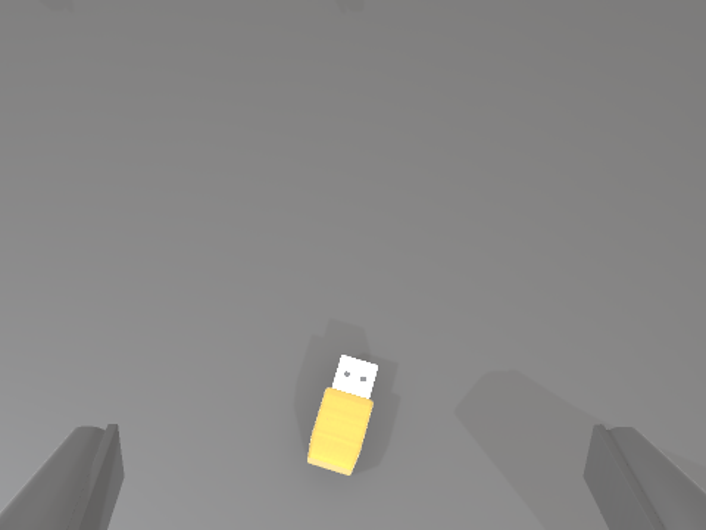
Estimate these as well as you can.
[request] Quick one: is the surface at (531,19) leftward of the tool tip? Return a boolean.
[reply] false
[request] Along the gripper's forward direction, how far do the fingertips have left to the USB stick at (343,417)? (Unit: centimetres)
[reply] roughly 6.9 centimetres
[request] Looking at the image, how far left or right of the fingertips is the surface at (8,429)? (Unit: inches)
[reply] left by 4.0 inches
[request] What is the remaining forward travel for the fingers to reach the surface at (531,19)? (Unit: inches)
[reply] roughly 8.1 inches
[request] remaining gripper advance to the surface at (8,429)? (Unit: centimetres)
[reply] roughly 7.4 centimetres
